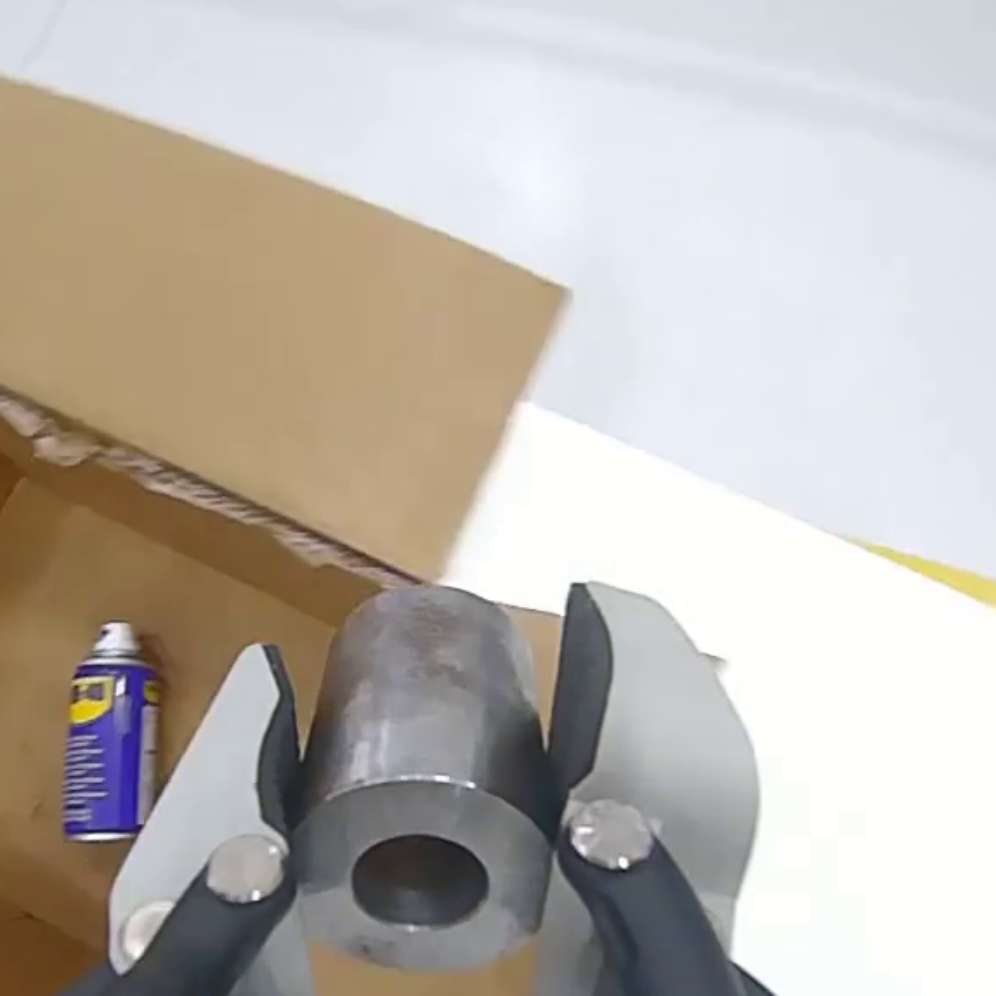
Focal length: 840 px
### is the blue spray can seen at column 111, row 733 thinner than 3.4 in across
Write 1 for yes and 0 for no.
1

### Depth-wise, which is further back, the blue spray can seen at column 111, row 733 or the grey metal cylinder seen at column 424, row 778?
The blue spray can.

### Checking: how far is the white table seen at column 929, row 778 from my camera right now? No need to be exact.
About 43 cm.

